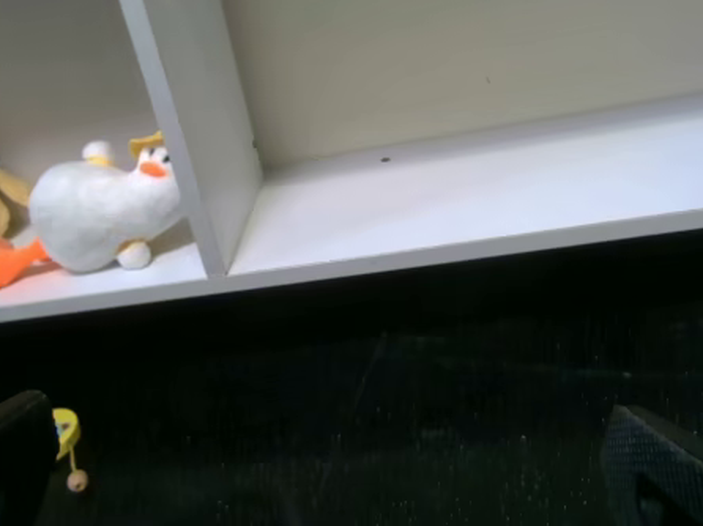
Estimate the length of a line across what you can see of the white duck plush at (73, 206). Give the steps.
Physical size: about 7.5 cm
Opposite edges: (67, 163), (83, 271)
Apparent size = sqrt((83 - 67)^2 + (271 - 163)^2) = 109 px
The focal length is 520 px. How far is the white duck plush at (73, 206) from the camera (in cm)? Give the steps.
Distance = focal length * physical size / apparent size = 520 * 7.5 / 109 = 35.8 cm
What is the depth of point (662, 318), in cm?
34.1
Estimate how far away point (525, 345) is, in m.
0.344
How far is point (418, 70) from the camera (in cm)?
45.5
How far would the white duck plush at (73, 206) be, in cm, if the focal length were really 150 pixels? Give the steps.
Distance = focal length * physical size / apparent size = 150 * 7.5 / 109 = 10.3 cm
